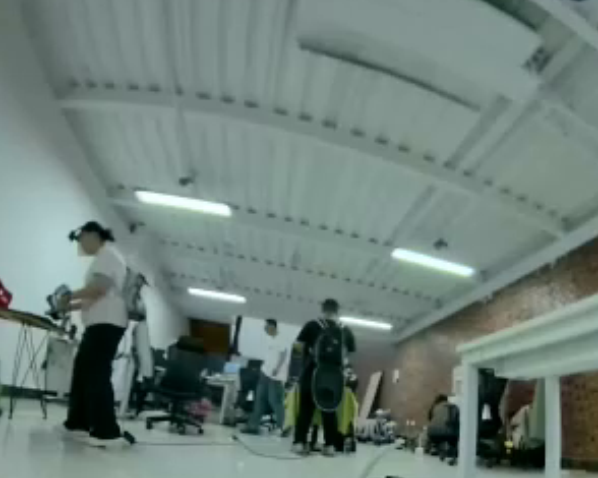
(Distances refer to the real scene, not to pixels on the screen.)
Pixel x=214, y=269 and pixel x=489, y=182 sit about 5.14 m from each other.
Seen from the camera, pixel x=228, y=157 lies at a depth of 3.66 m.
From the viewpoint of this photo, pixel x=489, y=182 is 2.97 m away.
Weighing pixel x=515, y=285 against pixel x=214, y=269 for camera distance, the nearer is pixel x=515, y=285.
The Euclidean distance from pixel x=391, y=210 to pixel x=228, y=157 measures 2.01 m.
